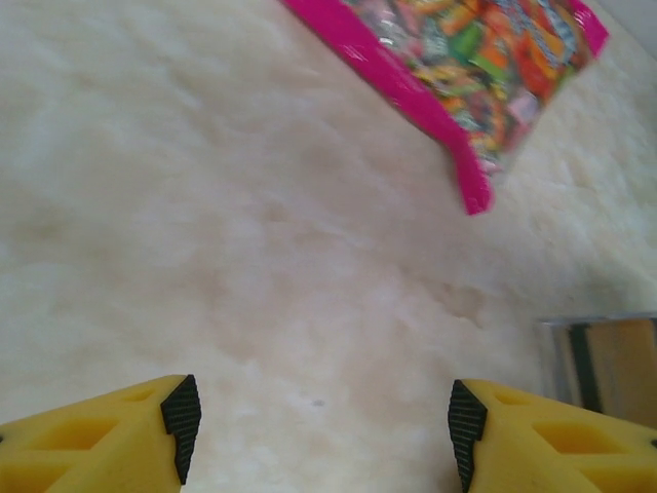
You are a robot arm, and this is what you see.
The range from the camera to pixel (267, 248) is 23 centimeters.
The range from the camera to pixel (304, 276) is 24 centimeters.
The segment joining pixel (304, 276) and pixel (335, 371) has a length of 6 centimeters.
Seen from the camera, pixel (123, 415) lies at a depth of 7 centimeters.
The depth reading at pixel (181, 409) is 8 centimeters.
